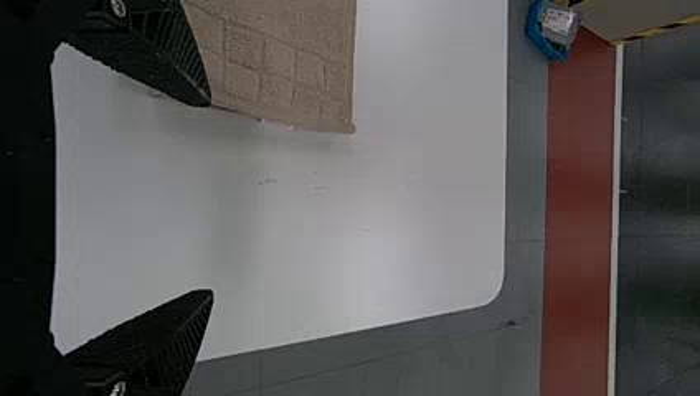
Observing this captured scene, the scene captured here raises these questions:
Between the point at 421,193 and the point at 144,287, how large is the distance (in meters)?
0.273

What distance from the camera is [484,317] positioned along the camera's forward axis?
5.665 ft

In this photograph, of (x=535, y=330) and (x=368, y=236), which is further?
(x=535, y=330)

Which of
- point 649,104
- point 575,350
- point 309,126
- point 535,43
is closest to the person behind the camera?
point 309,126

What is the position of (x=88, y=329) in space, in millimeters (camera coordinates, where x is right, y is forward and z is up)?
(-177, 235, -88)

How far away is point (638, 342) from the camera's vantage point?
265.3 cm

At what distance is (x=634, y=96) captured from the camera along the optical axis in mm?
2655

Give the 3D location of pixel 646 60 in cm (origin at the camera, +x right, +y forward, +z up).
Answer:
(226.9, 277.1, 106.4)

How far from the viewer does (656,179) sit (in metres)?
2.864

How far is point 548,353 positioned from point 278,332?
222.4cm

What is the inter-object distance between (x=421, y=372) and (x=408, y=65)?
1.455m

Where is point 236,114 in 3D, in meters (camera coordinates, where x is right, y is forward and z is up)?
(-0.095, 0.286, 0.065)

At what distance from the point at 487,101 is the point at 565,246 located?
2.027 metres

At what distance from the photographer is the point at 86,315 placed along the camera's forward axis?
0.769ft

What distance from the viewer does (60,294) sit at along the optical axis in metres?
0.227

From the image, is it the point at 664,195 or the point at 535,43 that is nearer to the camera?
the point at 535,43

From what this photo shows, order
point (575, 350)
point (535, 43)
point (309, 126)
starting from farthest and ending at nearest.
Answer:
point (575, 350), point (535, 43), point (309, 126)

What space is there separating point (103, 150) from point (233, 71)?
0.343 ft

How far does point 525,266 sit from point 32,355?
2.096 m

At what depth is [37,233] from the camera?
0.095 m

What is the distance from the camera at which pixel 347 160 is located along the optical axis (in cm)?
34.3

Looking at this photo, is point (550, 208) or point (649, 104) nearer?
point (550, 208)

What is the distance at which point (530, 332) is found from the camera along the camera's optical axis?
1.933m
